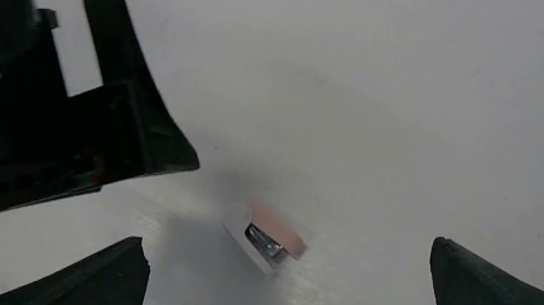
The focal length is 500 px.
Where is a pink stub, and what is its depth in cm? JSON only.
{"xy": [265, 218], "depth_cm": 40.4}
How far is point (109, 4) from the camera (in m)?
0.25
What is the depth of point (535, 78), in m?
0.45
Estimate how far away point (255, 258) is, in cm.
39.2
